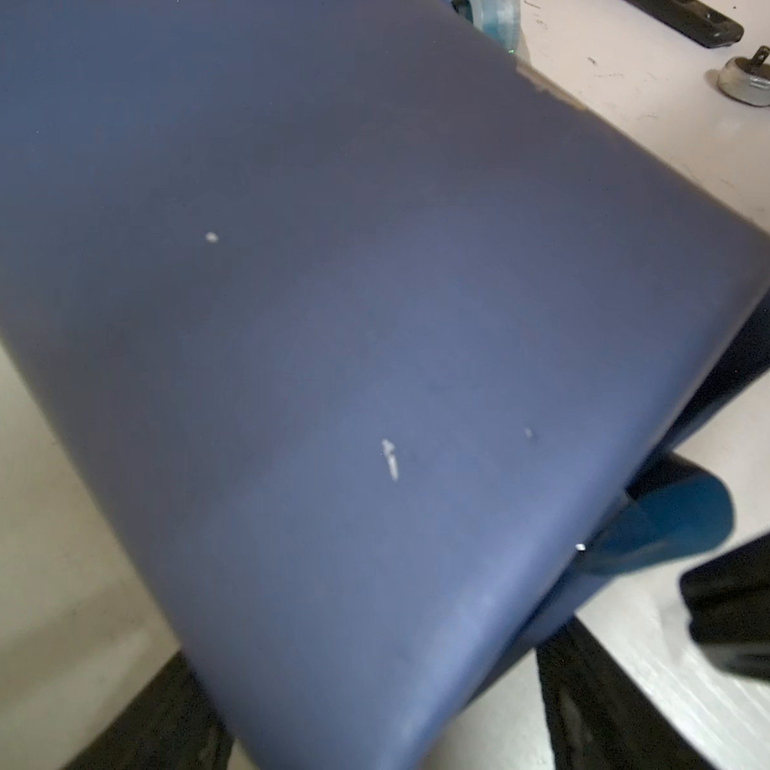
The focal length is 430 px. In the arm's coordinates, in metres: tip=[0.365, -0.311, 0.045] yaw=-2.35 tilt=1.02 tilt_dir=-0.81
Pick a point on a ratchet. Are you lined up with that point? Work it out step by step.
Ratchet: pixel (753, 81)
Where the gripper would land if lowered straight down: (392, 631)
Offset right in the image ≈ 0.230 m
Offset up in the image ≈ 0.284 m
Image right, in the arm's axes = (cos(yaw), sin(yaw)) = (cos(-2.35), sin(-2.35)) = (-0.703, -0.711)
Image up, in the arm's axes = (-sin(yaw), cos(yaw)) = (0.711, -0.703)
Move = offset right × image right + offset up × image up = 0.230 × (-0.703, -0.711) + 0.284 × (0.711, -0.703) = (0.040, -0.363) m
Target = tip + move = (0.365, -0.311) + (0.040, -0.363) = (0.405, -0.674) m
Length of the move = √(0.040² + (-0.363)²) = 0.365 m
Lined up (within 0.02 m)? 0.365 ≥ 0.02, so no
